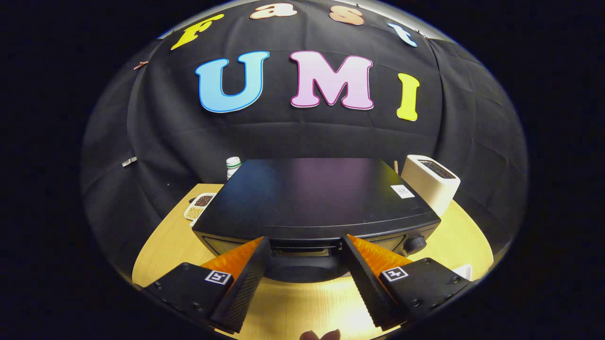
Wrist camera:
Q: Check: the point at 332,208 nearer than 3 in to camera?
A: no
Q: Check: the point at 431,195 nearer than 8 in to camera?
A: no
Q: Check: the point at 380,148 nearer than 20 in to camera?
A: no
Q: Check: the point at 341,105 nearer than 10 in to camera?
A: no
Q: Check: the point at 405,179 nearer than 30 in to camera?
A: yes
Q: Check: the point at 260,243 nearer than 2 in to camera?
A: no
